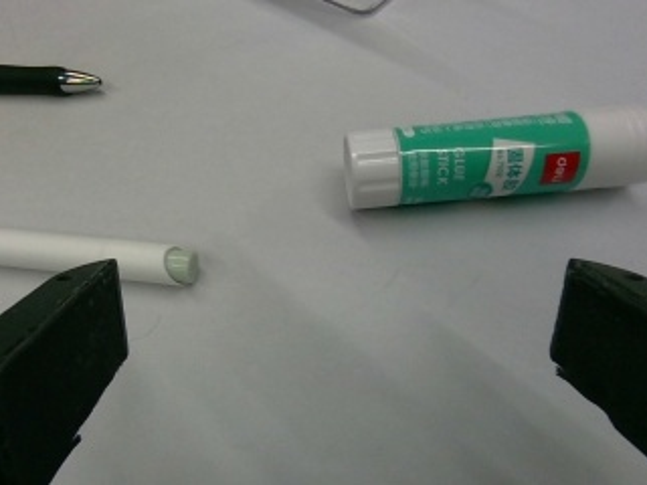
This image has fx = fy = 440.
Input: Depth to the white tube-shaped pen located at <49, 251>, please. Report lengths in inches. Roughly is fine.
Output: 5 in
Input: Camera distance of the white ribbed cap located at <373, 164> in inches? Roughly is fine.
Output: 5 in
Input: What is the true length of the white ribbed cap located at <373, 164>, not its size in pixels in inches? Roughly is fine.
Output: 1 in
